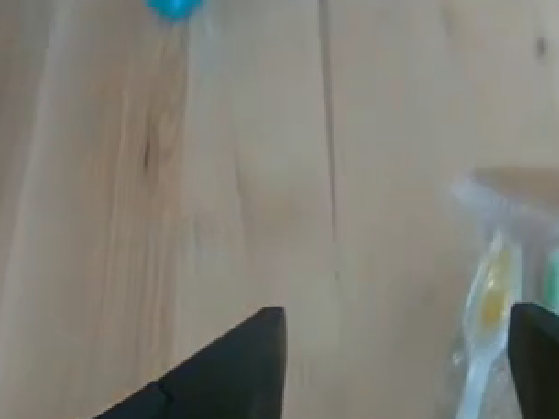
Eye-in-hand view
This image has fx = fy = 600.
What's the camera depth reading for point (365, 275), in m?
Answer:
0.16 metres
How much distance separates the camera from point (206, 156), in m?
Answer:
0.18 metres
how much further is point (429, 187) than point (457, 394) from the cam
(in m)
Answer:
0.03 metres
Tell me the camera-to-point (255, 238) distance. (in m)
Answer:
0.17 metres
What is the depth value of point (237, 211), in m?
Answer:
0.17 metres
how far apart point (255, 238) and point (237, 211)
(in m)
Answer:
0.01 metres
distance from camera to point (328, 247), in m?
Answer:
0.17 metres
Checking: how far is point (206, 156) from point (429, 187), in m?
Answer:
0.07 metres
